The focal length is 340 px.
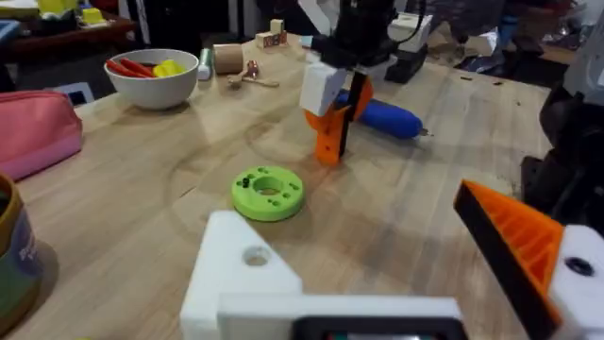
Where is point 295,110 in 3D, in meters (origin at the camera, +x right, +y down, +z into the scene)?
(-0.007, -0.116, 0.637)

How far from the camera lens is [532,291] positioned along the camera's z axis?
0.167 m

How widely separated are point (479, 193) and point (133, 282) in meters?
0.306

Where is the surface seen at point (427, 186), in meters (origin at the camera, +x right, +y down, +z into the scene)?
(0.177, 0.018, 0.474)

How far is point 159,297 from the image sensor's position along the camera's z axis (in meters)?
0.316

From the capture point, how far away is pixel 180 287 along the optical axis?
0.325m

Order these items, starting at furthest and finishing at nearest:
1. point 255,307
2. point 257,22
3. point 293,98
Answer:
point 257,22
point 293,98
point 255,307

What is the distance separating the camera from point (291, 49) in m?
0.938

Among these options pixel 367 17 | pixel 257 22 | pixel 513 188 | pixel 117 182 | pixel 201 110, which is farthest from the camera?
pixel 257 22

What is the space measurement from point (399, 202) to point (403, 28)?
48.5 centimetres

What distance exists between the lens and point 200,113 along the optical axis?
0.606 meters

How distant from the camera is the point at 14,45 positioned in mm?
1162

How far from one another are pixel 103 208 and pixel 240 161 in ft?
0.593

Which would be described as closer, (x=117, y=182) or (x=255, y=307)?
(x=255, y=307)

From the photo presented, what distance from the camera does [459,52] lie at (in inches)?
43.43

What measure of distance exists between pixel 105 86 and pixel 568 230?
3092 mm

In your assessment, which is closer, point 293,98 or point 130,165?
point 130,165

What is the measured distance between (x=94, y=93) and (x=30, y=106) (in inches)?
97.45

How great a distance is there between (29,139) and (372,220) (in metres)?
0.440

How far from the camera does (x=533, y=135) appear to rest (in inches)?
24.21

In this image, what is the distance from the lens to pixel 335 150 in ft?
1.609

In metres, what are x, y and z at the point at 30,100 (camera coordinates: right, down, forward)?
(-0.350, -0.095, 0.448)

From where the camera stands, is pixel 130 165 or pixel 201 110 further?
pixel 201 110
